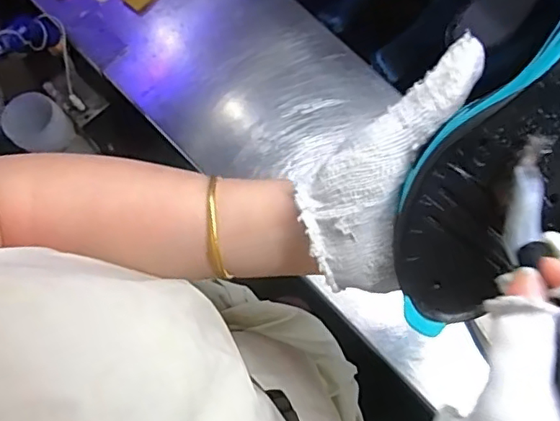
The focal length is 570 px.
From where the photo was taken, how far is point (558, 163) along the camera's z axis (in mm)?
265

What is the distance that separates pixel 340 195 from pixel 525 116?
9.8 cm

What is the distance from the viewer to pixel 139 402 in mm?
213

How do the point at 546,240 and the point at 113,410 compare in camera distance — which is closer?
the point at 113,410

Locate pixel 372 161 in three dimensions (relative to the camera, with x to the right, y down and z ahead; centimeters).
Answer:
(4.7, -2.4, 28.3)

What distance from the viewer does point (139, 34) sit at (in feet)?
2.478

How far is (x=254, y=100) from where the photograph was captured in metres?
0.721

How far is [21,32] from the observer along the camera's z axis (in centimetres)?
69.0

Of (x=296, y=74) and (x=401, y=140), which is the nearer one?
(x=401, y=140)

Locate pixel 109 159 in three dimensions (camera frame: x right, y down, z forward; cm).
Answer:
(-10.0, -3.0, 35.7)

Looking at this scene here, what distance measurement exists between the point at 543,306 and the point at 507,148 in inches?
3.57

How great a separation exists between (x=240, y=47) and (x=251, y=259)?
0.466m

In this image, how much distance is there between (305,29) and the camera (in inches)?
29.04

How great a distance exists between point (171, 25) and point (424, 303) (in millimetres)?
586

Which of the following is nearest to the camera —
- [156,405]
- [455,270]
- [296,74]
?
[156,405]

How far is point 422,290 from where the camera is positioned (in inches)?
11.60

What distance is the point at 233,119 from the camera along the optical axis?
2.374ft

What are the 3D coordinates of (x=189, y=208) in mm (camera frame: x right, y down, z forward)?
(-50, -1, 330)

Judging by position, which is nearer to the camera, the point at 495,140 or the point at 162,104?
the point at 495,140

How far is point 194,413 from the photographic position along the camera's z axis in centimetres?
23.1

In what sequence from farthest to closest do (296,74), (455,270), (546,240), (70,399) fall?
(296,74), (455,270), (546,240), (70,399)

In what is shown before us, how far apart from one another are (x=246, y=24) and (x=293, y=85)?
11.1cm

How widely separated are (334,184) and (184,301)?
0.094m
